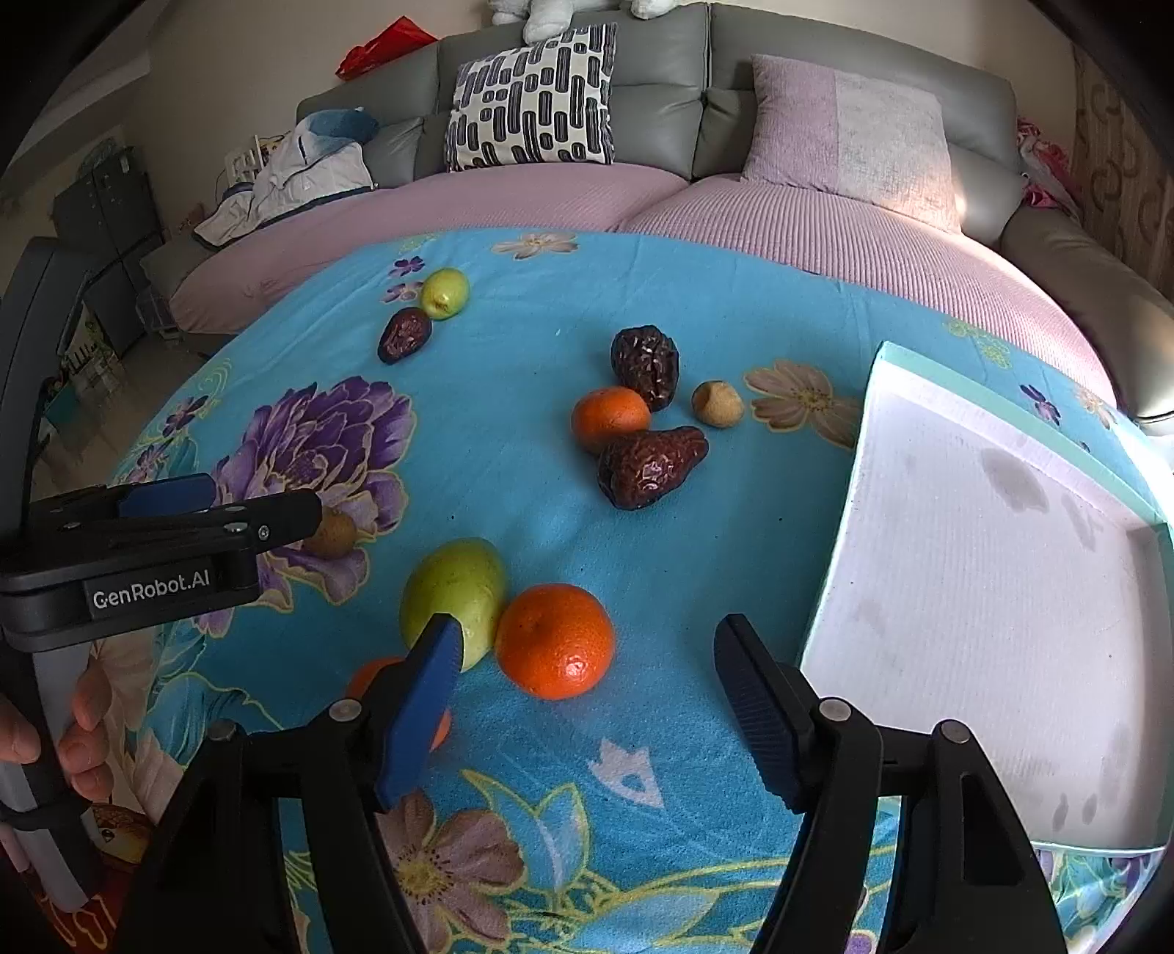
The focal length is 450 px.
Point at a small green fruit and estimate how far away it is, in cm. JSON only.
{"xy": [445, 293], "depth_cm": 30.9}
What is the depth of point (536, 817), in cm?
11.8
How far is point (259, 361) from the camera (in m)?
0.312
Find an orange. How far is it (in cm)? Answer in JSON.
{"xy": [555, 641], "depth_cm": 13.2}
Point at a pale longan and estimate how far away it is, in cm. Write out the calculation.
Location: (717, 402)
Edge pixels: (718, 380), (718, 428)
Span in the image = 428 − 380 = 48 px
True span ≈ 2.4 cm
Depth = focal length × true span / span in the image = 450 × 2.4 / 48 = 22.5 cm
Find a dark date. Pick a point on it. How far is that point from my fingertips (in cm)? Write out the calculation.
Where the fingertips would meet: pixel (588, 628), depth ≈ 12.9 cm
Dark date: pixel (646, 364), depth ≈ 22.4 cm
Forward = object depth − fingertip depth = 22.4 − 12.9 = 9.5 cm
Right of the fingertips ≈ 3.1 cm
Down from the fingertips ≈ -10.9 cm
Straight-line distance = √(forward² + right² + down²) = √(9.5² + 3.1² + (-10.9)²) = 14.8 cm
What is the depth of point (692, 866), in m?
0.104
